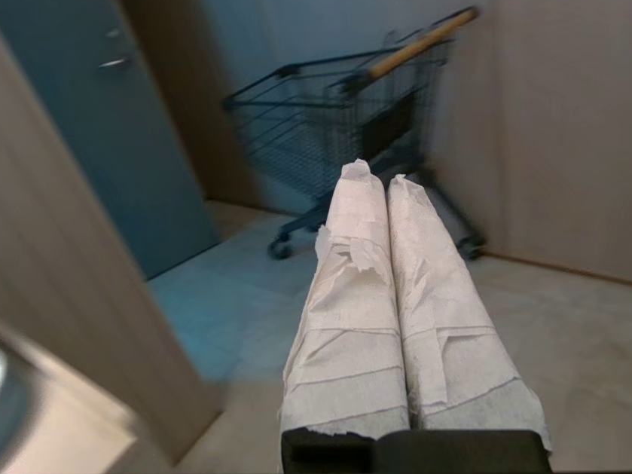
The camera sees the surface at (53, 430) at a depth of 563 mm.
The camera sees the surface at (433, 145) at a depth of 1649 mm.
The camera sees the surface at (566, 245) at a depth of 1582 mm.
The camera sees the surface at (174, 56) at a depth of 2137 mm.
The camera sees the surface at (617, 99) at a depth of 1213 mm.
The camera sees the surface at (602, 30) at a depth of 1137 mm.
